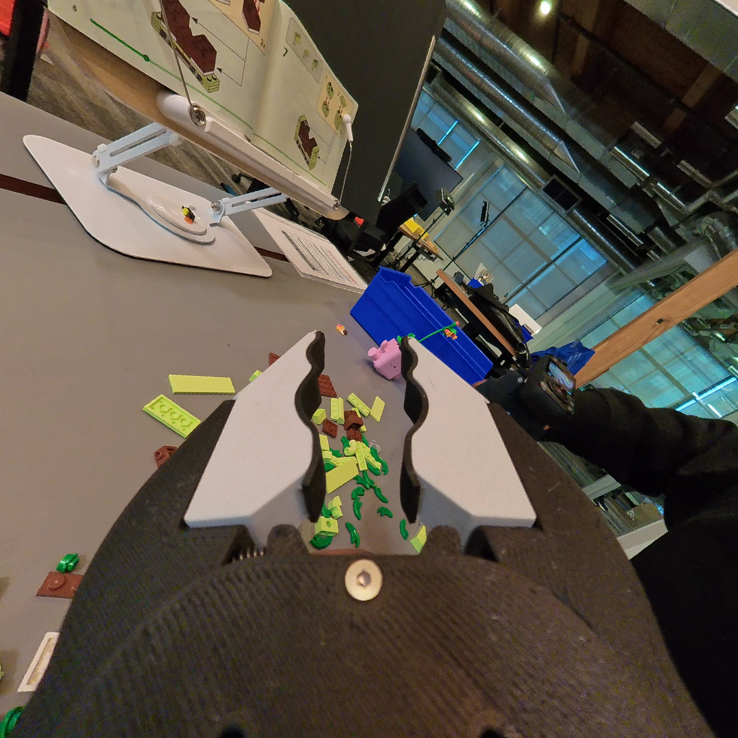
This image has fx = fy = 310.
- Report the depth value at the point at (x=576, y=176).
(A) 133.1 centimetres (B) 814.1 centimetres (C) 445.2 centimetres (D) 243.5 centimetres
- C
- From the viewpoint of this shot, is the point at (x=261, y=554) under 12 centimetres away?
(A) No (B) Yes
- B
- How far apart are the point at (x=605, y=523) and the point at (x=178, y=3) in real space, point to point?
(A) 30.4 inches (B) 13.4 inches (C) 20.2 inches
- B
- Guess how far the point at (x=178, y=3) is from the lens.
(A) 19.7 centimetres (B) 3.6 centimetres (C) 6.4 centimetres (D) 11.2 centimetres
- A
